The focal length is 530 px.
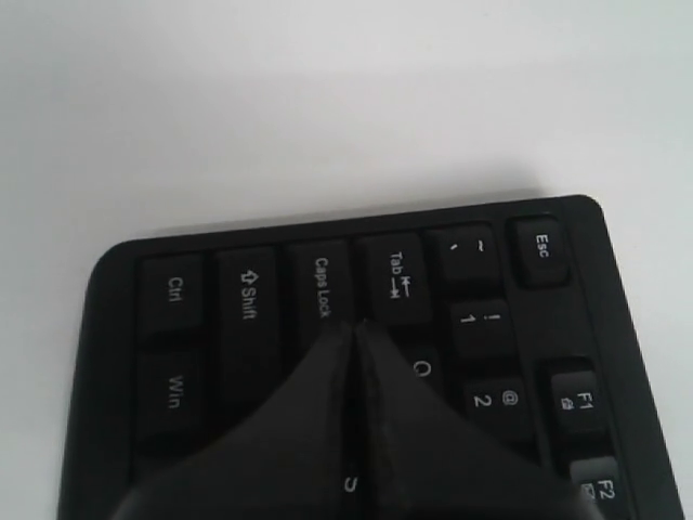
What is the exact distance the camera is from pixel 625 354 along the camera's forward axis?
13.1 centimetres

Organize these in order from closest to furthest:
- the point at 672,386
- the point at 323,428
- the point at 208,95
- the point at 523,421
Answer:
the point at 323,428 < the point at 523,421 < the point at 672,386 < the point at 208,95

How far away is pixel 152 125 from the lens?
17.0cm

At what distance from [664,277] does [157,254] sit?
14.4 centimetres

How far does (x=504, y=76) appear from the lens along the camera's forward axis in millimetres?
179

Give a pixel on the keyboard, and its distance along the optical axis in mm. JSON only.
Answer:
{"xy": [250, 294], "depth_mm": 134}

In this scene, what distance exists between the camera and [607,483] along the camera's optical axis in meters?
0.119

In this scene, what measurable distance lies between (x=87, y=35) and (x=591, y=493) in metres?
0.197

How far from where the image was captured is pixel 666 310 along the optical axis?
15.5 cm

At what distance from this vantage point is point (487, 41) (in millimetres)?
183

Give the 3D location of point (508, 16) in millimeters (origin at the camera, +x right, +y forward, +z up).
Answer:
(56, 186, 76)

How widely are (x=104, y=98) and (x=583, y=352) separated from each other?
0.522ft

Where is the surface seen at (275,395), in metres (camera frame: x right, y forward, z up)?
(-0.011, 0.083, -0.025)

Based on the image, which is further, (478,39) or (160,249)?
(478,39)

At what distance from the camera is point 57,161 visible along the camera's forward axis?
16.5cm

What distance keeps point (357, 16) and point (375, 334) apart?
0.404 ft

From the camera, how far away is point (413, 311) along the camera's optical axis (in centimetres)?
13.2

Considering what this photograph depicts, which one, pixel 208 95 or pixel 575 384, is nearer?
pixel 575 384
